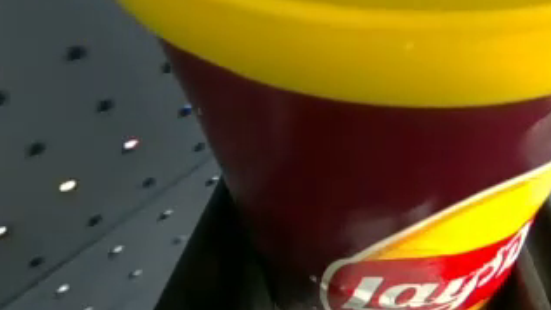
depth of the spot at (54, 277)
0.252 m
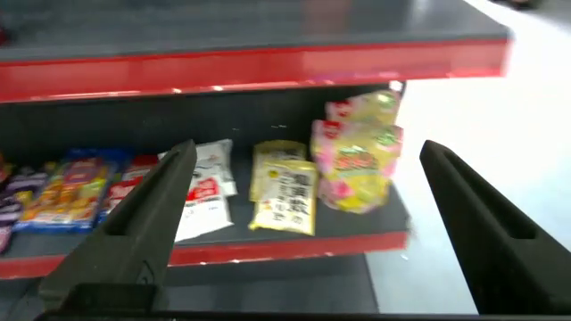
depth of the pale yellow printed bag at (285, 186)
0.686 m
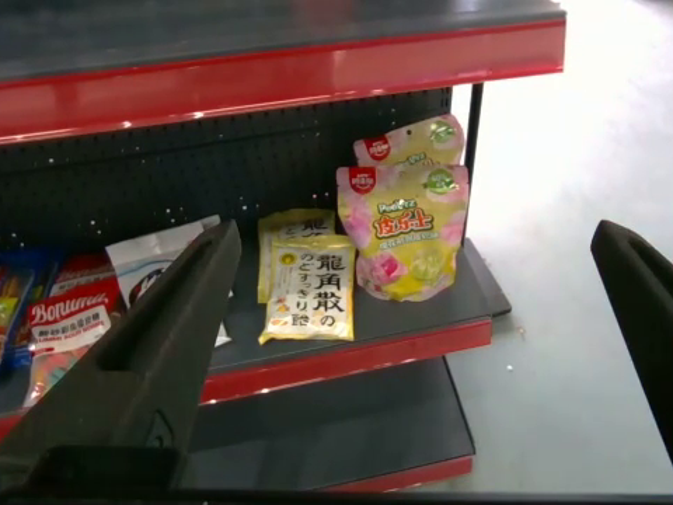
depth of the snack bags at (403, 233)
0.632 m
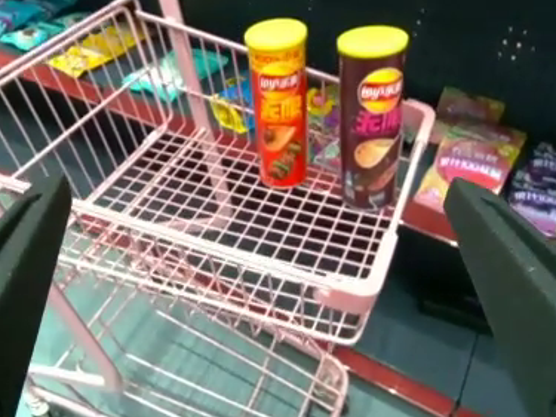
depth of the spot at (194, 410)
1.009 m
